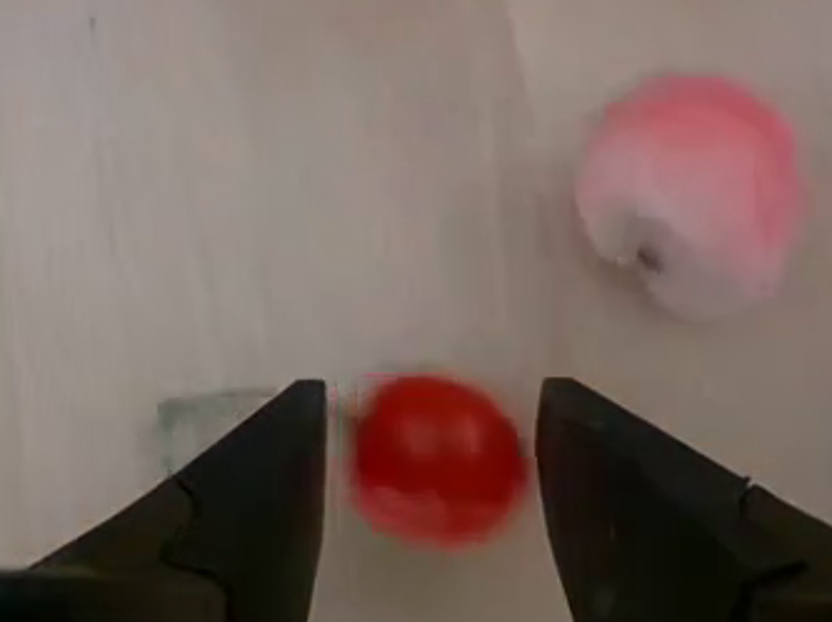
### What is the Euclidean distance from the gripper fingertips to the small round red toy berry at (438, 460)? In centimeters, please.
0.7 cm

